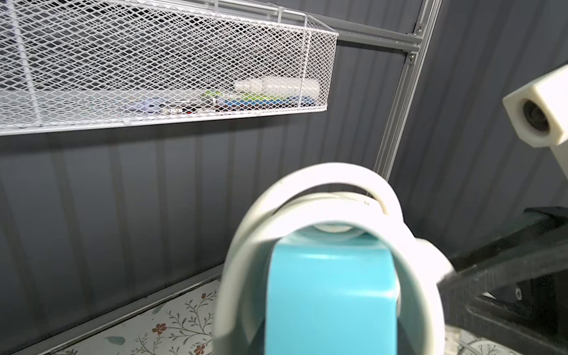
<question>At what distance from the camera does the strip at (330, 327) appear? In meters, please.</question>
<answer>0.070</answer>
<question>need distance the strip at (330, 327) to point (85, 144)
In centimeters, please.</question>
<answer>43.4</answer>
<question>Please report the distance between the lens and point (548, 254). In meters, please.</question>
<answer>0.114</answer>
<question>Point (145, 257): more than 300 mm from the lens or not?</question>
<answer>yep</answer>
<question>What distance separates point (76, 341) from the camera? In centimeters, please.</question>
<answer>48.9</answer>
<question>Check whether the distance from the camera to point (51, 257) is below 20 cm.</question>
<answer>nope</answer>
